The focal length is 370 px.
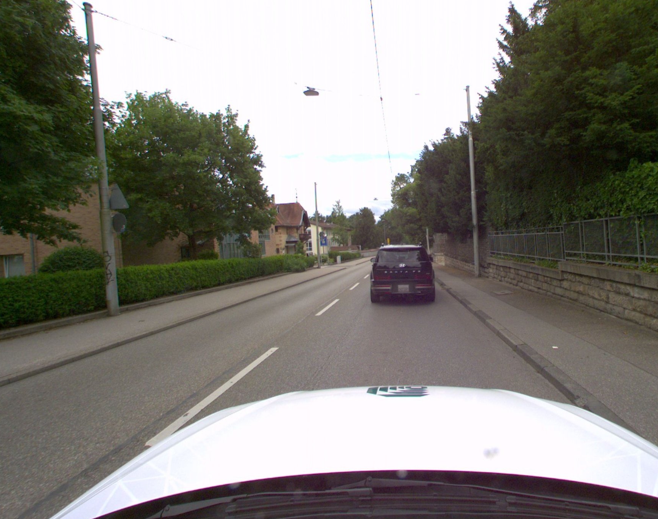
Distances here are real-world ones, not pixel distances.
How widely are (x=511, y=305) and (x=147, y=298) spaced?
40.4 ft

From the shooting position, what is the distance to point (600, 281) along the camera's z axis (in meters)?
6.08

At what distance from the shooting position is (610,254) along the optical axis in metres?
5.92

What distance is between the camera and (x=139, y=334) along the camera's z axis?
29.5ft

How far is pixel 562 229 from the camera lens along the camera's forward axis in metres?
7.71

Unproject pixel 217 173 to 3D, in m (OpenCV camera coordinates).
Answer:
(-6.01, -4.84, 22.02)

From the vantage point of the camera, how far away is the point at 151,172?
72.4ft

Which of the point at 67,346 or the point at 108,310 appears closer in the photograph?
the point at 67,346

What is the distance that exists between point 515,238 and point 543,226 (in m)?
2.14

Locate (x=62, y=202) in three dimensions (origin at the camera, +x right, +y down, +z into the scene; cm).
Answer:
(-722, -159, 1169)

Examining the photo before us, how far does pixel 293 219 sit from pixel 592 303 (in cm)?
6209

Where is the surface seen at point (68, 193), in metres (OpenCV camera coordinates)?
(-6.89, -1.81, 11.39)

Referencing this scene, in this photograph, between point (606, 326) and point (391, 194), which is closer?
point (606, 326)

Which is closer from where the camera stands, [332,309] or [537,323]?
[537,323]

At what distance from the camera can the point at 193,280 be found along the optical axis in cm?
1723

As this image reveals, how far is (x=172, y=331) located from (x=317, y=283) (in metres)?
11.4

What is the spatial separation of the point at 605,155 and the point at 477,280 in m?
9.31

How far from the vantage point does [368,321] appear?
7.94m

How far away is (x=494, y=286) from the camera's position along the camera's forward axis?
11.9 meters

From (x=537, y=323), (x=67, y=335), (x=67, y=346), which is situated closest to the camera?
(x=537, y=323)

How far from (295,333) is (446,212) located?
13686mm

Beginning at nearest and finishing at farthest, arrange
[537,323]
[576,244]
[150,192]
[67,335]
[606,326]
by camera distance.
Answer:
[606,326]
[537,323]
[576,244]
[67,335]
[150,192]

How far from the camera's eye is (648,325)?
4.87 metres
